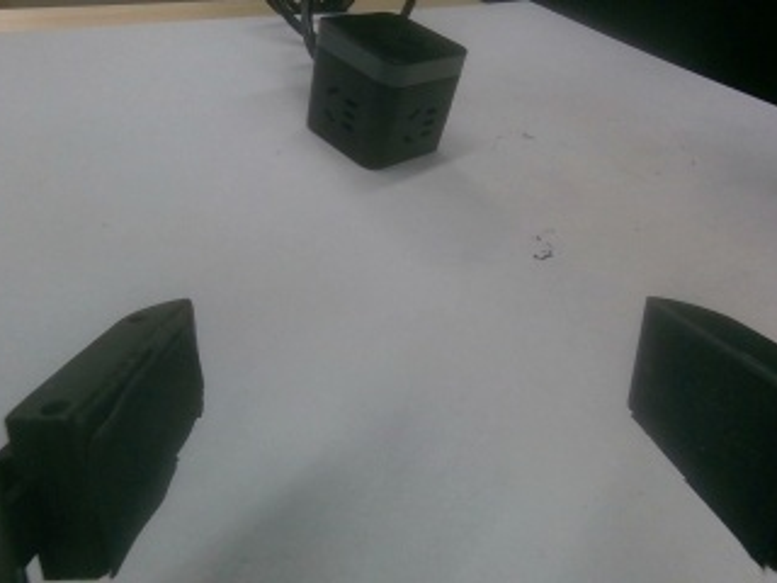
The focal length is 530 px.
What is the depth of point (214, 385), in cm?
16.4
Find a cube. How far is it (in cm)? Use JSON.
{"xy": [384, 88], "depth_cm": 24.7}
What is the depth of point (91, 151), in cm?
24.0
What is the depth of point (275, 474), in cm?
14.7
